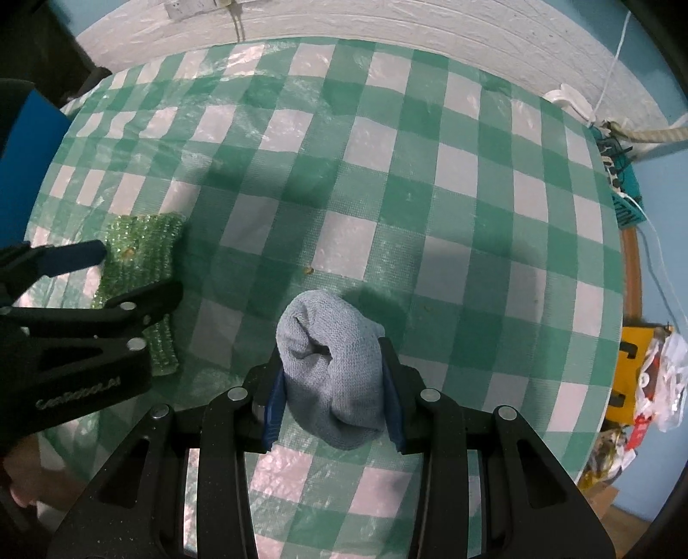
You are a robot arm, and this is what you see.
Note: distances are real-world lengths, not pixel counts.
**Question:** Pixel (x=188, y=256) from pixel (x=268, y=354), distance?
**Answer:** I get 7.7cm.

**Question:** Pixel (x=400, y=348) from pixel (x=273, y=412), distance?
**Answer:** I get 8.4cm.

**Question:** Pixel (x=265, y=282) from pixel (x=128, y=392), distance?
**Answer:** I get 9.4cm.

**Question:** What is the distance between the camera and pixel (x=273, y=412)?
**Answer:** Maybe 7.3cm.

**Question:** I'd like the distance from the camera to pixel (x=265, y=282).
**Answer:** Depth: 14.5cm.

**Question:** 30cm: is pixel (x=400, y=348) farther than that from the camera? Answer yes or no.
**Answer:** No

